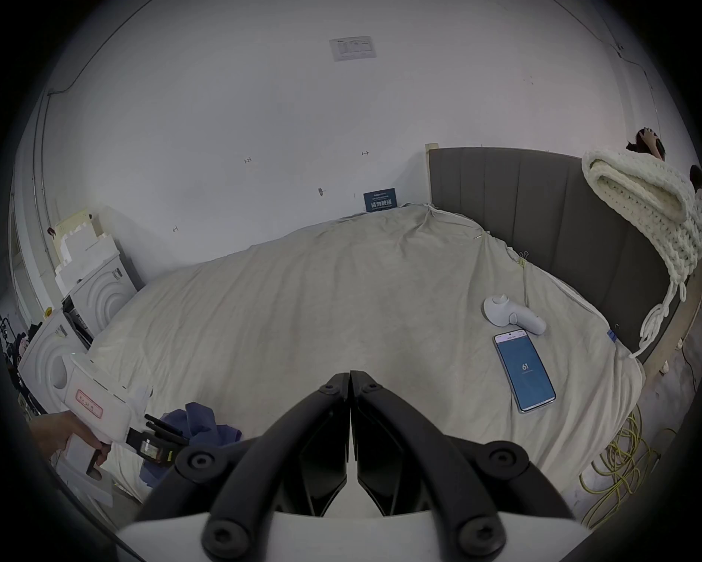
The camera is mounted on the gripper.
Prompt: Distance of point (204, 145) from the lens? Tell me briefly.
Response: About 833 millimeters from the camera.

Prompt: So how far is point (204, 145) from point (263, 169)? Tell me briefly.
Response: Approximately 405 millimeters.

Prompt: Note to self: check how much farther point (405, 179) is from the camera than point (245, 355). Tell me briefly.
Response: Just about 661 millimeters.

